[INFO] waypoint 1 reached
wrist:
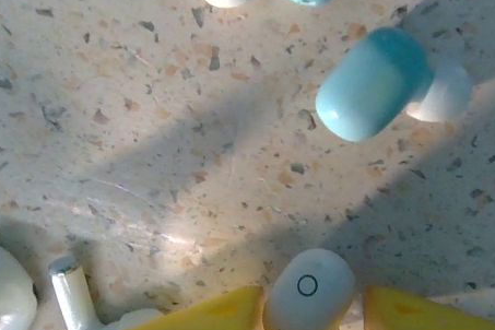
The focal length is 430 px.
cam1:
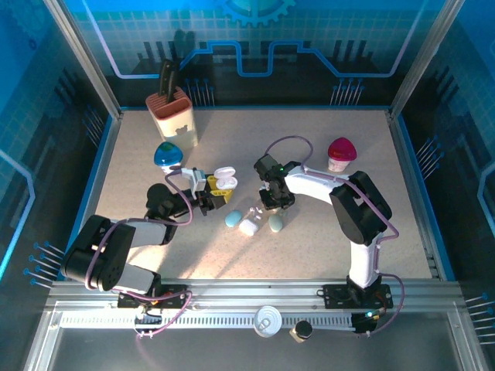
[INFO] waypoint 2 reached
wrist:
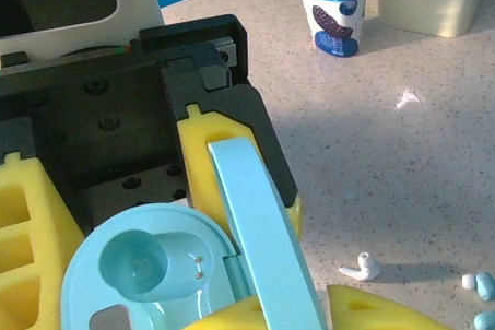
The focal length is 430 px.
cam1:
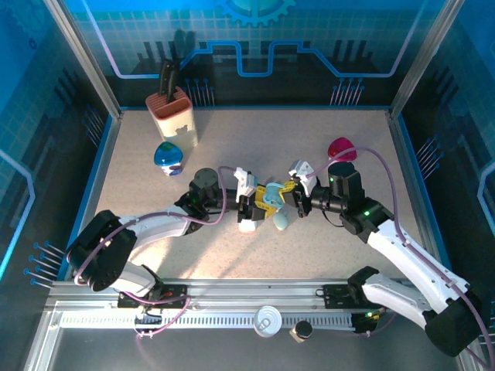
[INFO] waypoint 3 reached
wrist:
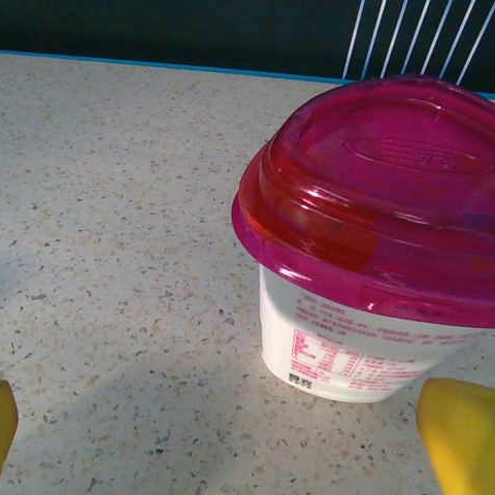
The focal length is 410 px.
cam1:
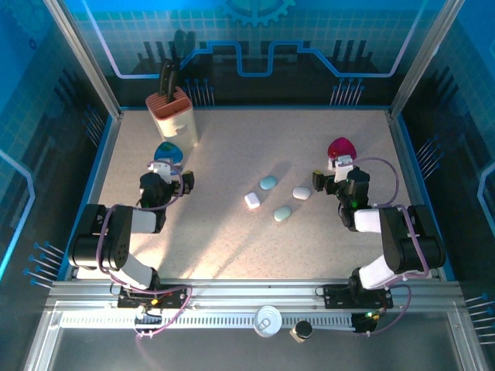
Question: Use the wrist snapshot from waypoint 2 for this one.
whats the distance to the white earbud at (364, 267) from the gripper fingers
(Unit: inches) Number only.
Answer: 9.8

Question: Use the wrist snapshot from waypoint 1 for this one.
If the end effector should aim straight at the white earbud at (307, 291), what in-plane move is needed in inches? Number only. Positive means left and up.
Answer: 0.1, 0.4

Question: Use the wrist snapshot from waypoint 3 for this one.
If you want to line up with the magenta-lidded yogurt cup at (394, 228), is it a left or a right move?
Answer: right

